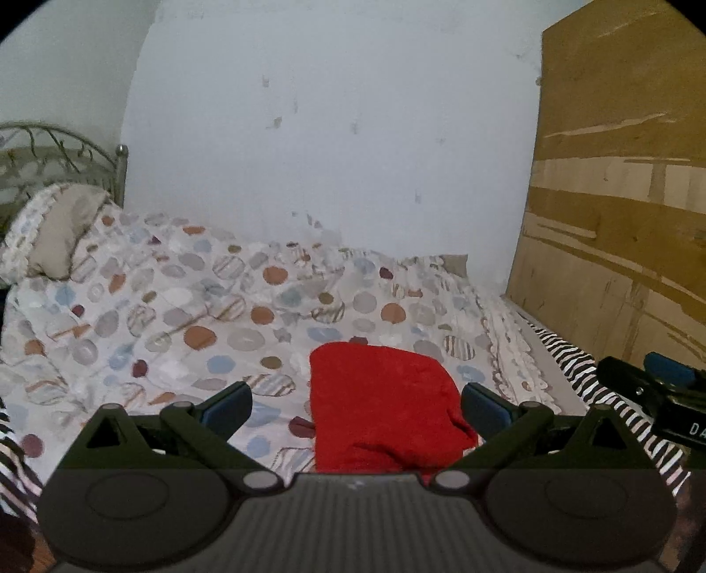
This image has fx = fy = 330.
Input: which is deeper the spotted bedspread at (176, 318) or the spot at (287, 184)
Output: spot at (287, 184)
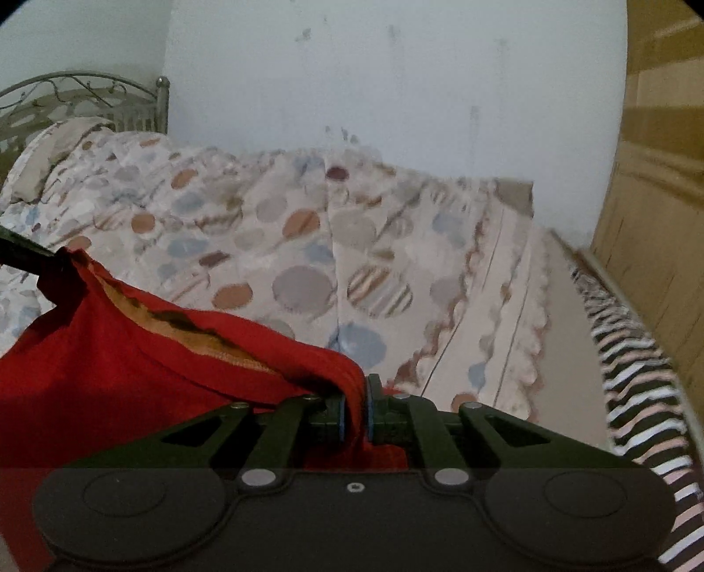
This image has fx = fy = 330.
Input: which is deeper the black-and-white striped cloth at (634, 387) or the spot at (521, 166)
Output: spot at (521, 166)
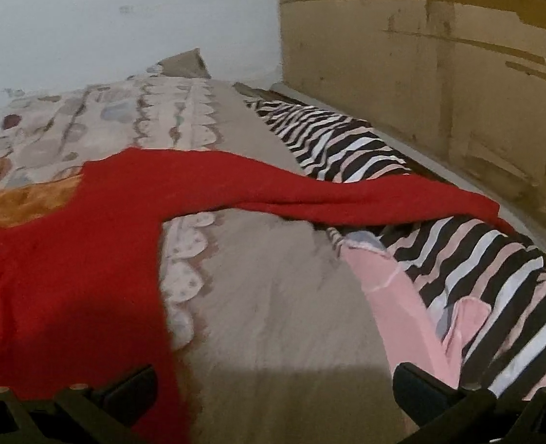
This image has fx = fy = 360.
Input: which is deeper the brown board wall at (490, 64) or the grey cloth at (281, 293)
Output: brown board wall
